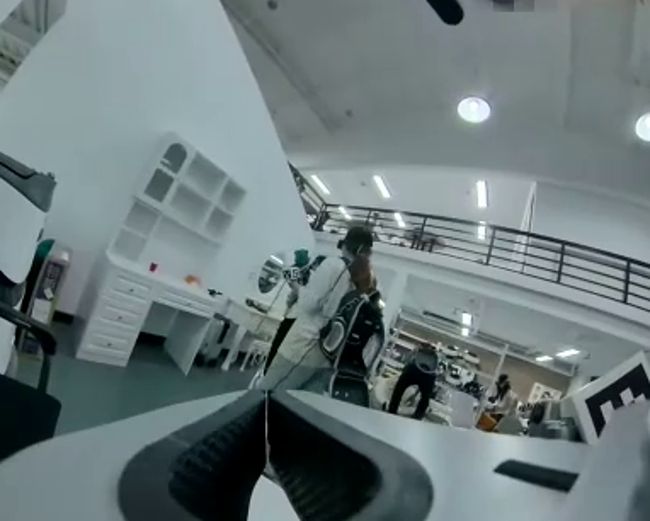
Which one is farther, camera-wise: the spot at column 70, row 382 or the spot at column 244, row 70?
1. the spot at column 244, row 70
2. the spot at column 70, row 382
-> 1
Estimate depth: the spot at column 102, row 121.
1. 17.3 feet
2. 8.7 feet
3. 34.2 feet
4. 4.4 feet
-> 4
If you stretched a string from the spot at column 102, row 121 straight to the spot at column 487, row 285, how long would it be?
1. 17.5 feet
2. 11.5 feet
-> 1
